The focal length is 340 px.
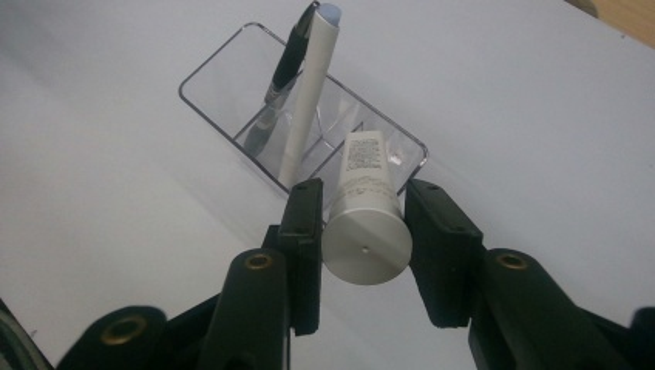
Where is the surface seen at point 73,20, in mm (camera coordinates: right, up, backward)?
(-253, 164, -332)

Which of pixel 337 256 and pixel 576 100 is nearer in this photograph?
pixel 337 256

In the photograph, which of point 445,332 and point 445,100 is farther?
point 445,100

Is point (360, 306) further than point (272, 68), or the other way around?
point (360, 306)

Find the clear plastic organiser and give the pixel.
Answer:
[224,91]

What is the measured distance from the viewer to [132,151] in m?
0.29

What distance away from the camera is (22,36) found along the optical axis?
0.33m

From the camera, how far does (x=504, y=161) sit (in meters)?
0.27

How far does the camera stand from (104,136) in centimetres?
29.4

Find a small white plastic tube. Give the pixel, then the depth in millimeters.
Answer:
[363,215], 85 millimeters

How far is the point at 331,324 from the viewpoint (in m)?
0.24

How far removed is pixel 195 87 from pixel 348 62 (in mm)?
155

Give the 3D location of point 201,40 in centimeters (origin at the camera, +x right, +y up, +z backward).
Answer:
(-11.9, 13.7, -31.7)

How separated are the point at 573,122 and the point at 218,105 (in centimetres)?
27.6

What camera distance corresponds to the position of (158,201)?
274mm

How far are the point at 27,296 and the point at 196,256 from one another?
5.32 inches

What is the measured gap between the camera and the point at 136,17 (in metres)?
0.33

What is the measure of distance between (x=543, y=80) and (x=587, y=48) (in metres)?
0.05

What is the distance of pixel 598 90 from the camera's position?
27.8 cm
